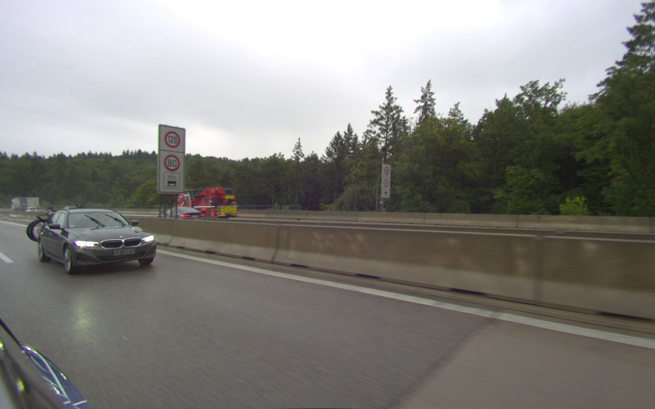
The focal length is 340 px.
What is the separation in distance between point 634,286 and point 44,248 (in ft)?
40.8

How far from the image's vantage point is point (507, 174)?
56.4 m

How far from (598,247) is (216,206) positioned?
3390 centimetres

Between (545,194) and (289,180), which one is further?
(289,180)

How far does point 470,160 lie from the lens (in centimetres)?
6371

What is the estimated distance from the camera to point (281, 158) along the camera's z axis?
78125mm

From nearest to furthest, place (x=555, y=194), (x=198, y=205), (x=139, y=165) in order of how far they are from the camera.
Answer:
(x=139, y=165) → (x=198, y=205) → (x=555, y=194)

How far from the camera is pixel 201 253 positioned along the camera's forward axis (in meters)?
11.2

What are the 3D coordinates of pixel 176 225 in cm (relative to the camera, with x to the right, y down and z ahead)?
(-548, 82, 1281)

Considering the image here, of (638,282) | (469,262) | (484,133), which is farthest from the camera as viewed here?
(484,133)

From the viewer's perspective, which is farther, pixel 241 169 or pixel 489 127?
pixel 241 169

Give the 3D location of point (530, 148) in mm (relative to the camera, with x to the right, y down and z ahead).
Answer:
(30047, -7728, 49235)

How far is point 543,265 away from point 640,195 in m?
42.0

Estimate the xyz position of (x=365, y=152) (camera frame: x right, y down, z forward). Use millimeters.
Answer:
(8940, -10383, 70893)

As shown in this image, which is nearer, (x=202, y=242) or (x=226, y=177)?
(x=202, y=242)

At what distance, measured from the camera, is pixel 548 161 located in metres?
48.1

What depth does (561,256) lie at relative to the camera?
500 centimetres

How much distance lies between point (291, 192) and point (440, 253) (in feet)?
221

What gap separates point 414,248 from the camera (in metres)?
6.52

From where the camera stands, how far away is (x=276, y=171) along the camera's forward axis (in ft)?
228

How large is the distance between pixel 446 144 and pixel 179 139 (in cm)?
4946

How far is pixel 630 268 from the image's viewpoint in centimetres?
451

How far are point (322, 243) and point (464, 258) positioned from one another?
3.26 meters
